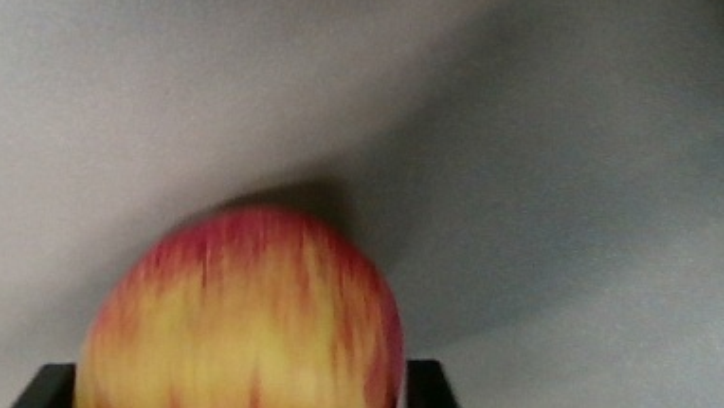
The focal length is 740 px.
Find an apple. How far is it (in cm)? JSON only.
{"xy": [239, 370], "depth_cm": 12.8}
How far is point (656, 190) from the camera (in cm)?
17.3
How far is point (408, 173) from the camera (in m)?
0.173
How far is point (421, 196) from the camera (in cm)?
17.5
